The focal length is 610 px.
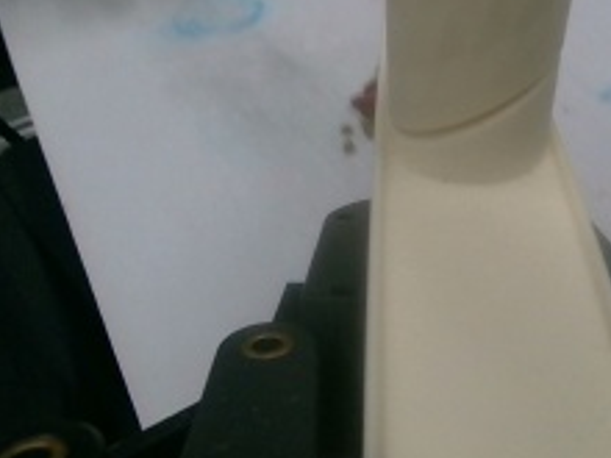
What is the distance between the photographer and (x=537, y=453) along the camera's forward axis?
0.06m

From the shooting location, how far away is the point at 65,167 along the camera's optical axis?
0.922ft

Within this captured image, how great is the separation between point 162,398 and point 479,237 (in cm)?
14.9

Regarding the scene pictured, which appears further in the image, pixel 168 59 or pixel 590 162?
pixel 168 59

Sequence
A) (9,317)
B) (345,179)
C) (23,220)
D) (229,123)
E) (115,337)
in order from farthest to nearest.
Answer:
(23,220) → (9,317) → (229,123) → (345,179) → (115,337)

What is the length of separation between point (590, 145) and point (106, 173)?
0.672 feet

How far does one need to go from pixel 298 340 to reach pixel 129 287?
172 mm

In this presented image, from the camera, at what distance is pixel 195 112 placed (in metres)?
0.29

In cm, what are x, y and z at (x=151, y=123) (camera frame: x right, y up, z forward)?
(-6.8, 4.8, 29.0)

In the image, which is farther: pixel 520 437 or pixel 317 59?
pixel 317 59

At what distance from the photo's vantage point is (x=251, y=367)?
7.0cm

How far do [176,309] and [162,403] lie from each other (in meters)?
0.04

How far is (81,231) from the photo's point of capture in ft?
0.84

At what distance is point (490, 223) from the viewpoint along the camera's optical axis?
8.5 cm

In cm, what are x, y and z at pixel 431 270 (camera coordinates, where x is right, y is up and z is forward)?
(1.8, -0.6, 8.1)

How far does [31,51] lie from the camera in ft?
1.13

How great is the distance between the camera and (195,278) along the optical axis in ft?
0.76

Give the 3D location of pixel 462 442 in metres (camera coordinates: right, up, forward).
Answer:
(0.017, -0.024, 0.065)

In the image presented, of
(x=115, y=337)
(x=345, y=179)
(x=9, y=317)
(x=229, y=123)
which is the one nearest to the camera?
(x=115, y=337)

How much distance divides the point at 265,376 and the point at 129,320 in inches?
6.58

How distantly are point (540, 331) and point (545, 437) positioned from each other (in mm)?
14

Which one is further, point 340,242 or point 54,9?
point 54,9

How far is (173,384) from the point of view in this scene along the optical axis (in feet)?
0.68
